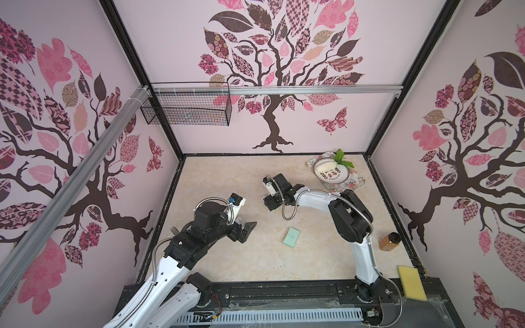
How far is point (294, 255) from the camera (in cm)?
85.7
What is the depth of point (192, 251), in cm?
48.6
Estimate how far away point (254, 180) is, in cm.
111.2
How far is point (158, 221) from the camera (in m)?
1.001
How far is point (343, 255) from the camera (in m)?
0.848
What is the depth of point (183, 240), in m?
0.506
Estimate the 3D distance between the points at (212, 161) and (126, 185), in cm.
49.5
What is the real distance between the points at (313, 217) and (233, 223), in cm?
46.6
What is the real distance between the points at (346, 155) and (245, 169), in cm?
62.7
